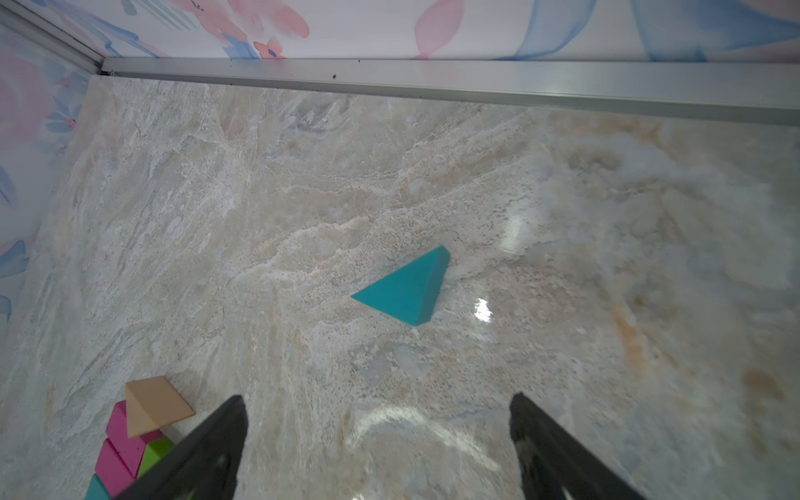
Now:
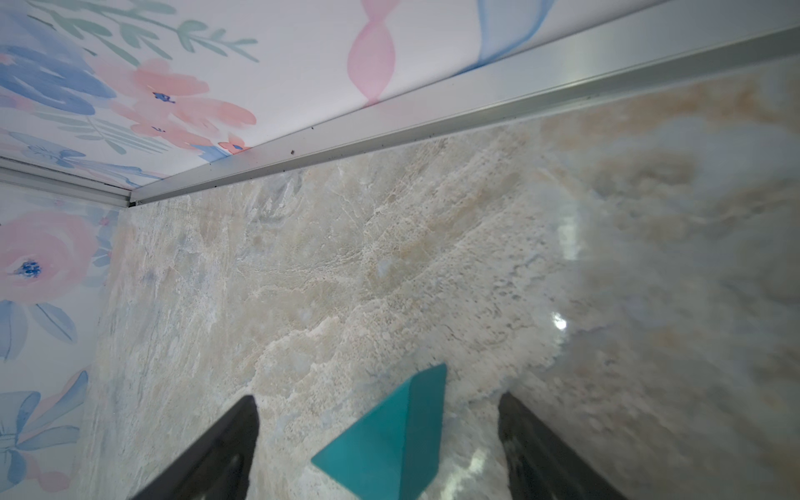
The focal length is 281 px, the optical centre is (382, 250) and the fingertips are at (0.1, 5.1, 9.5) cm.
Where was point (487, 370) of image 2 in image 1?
[477, 260]
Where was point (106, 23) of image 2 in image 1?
out of view
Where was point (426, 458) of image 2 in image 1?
[429, 308]
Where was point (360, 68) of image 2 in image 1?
[425, 27]
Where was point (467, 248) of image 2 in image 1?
[481, 184]
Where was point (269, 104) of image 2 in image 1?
[331, 25]
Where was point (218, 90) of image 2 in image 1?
out of view
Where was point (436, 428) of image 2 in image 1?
[436, 292]
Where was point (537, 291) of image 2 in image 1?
[519, 217]
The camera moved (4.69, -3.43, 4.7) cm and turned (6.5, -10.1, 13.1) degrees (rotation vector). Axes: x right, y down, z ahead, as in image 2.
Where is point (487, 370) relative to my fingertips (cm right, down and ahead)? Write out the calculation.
In image 1: (477, 260)
Lens distortion: small
Corrected for the turn = (477, 260) rotated by (-6.5, 10.1, -13.1) degrees = (540, 264)
Disparity in y = 264 − 370 = -106 px
Pixels from centre = 264 − 250 = 14 px
Depth = (focal length × move down − pixels from centre × move ahead) / disparity = (281 × (-3.43) − 14 × 4.7) / (-106) = (-963.83 − 65.8) / (-106) = -1029.63 / (-106) = 9.7 cm
Right of the camera ≈ 3.7 cm
Down from the camera ≈ 3.9 cm
Offset = (right, down, depth) − fingertips = (3.7, 3.9, 9.7) − (0.1, 5.1, 9.5) = (3.6, -1.2, 0.2) cm
Between the fingers? maybe
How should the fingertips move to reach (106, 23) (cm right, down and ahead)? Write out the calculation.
In image 1: out of view, so can't triangulate
Depth by eye ≈ 14.9 cm
Right of the camera ≈ -14.7 cm
Down from the camera ≈ -11.3 cm
Offset = (right, down, depth) − fingertips = (-14.7, -11.3, 14.9) − (0.1, 5.1, 9.5) = (-14.8, -16.4, 5.4) cm
Between the fingers? no
